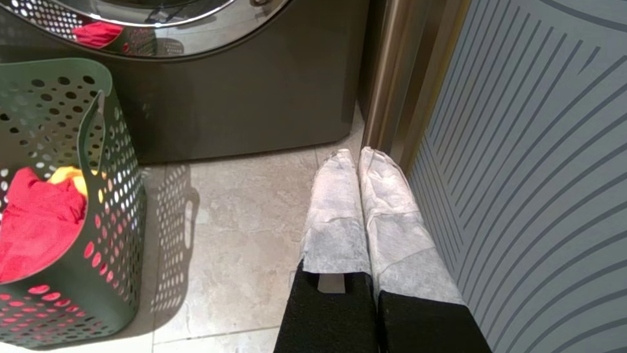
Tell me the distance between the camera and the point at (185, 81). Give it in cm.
73.3
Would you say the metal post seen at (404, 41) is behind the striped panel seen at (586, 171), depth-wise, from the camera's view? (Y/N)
Y.
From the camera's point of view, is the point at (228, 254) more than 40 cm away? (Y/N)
Y.
